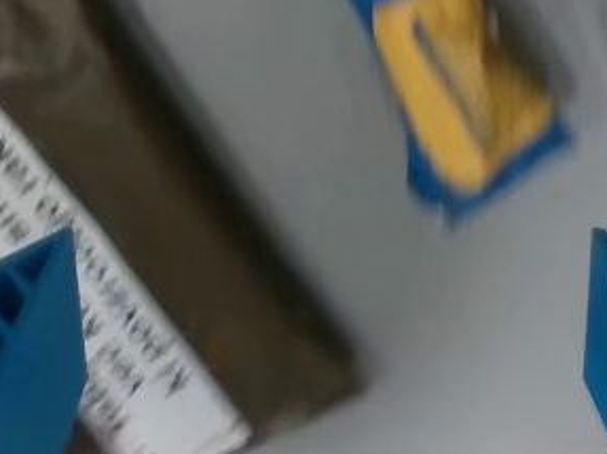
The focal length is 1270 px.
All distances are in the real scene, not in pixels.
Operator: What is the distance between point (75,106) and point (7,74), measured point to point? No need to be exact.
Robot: 18 millimetres
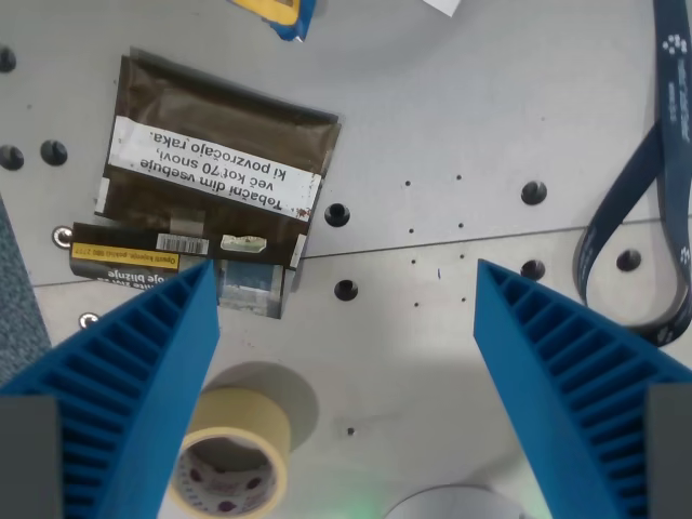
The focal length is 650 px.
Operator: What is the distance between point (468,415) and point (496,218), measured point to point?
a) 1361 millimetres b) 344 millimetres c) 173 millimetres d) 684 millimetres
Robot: c
